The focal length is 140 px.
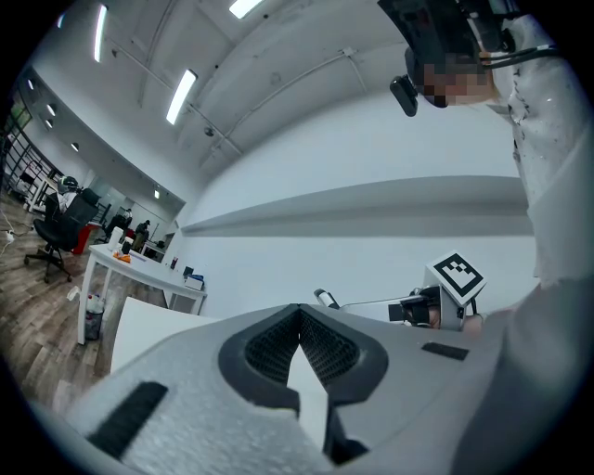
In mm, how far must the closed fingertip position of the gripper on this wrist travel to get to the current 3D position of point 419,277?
531

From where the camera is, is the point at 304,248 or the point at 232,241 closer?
the point at 304,248

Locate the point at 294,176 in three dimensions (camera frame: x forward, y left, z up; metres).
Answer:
(0.840, 0.017, 0.371)

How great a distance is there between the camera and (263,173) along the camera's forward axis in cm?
119.7

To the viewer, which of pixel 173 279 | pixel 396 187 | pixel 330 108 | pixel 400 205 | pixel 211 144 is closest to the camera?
pixel 396 187

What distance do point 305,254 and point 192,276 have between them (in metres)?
1.175

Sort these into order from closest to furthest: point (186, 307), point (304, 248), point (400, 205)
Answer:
point (400, 205)
point (304, 248)
point (186, 307)

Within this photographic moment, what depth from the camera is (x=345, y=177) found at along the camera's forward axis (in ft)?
1.959

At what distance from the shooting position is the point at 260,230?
1.062 meters

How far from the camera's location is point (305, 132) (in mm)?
1212

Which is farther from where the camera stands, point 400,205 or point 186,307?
point 186,307

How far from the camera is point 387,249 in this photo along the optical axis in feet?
1.694

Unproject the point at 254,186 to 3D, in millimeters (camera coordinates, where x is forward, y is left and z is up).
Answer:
(1137, 365, 427)

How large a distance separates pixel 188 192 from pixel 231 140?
6.215 feet

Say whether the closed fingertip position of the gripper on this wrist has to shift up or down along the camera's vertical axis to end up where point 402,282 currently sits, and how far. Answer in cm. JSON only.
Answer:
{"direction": "down", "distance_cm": 11.9}

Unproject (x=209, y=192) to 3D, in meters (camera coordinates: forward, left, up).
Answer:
(2.434, 1.735, 0.853)

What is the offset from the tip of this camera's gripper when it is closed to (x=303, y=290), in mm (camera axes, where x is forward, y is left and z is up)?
(527, -19, -209)

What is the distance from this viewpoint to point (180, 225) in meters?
2.933

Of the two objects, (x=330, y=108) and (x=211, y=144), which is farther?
(x=211, y=144)

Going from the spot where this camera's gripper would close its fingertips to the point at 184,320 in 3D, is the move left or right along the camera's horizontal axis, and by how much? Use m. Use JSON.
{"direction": "left", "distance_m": 0.474}

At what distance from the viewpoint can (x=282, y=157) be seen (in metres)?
1.147

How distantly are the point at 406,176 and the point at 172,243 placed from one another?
4.185 m

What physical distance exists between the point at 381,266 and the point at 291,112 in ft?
7.486

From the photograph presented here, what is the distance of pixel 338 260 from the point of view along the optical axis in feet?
2.025

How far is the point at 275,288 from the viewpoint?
727mm

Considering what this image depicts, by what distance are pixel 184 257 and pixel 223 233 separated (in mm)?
1374

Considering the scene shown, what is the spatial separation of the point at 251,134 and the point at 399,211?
262.0 centimetres
